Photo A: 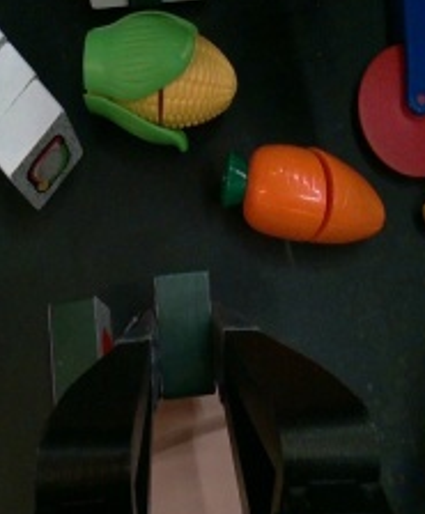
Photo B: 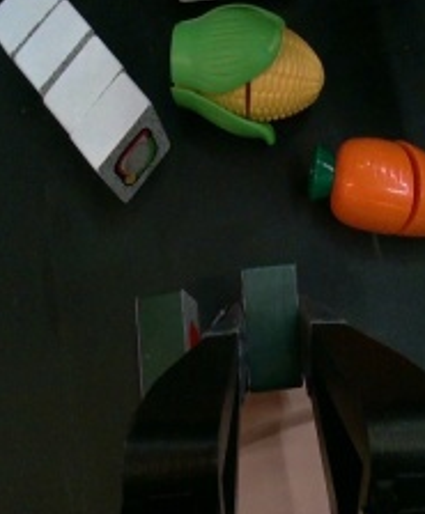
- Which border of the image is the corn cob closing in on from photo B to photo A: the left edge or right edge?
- left edge
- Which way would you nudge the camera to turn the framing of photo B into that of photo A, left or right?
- right
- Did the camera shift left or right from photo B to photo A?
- right
